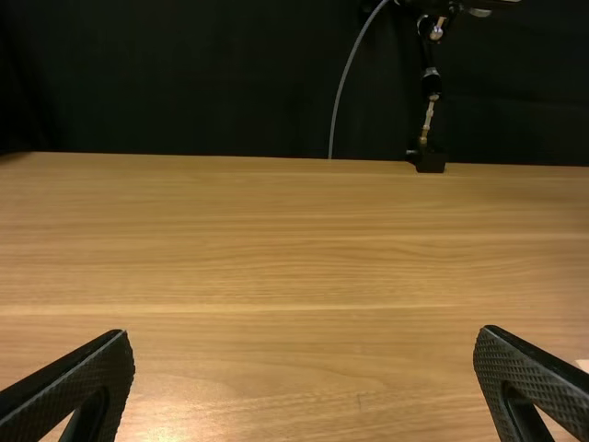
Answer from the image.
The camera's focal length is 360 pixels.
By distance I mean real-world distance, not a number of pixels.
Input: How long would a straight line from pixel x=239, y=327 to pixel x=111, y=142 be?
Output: 49.8 cm
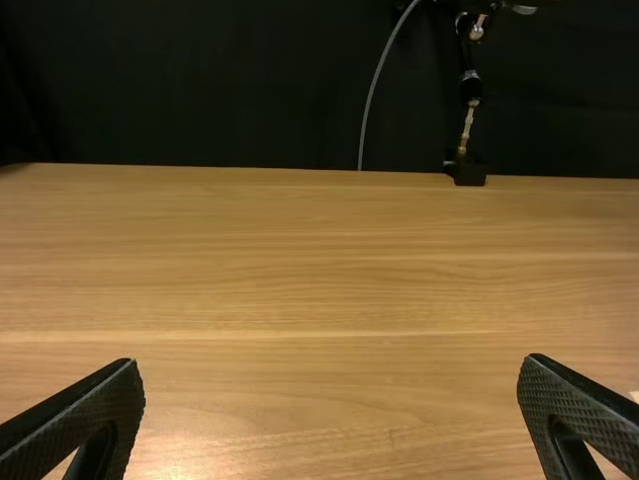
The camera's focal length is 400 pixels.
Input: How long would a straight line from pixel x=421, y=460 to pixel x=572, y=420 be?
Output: 19.1 cm
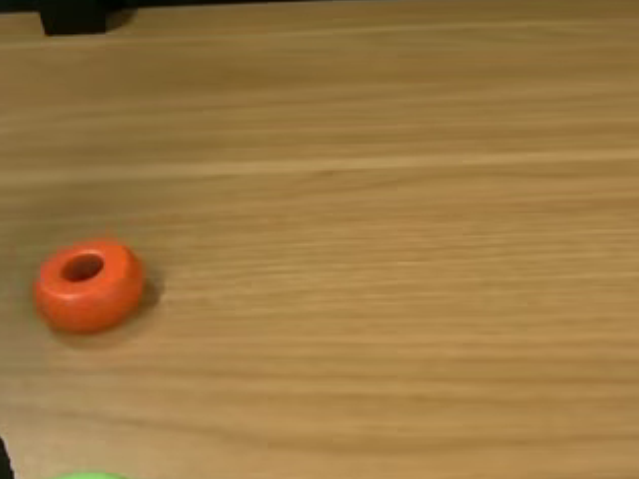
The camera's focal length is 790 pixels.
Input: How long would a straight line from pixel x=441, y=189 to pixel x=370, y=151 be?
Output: 5.2 cm
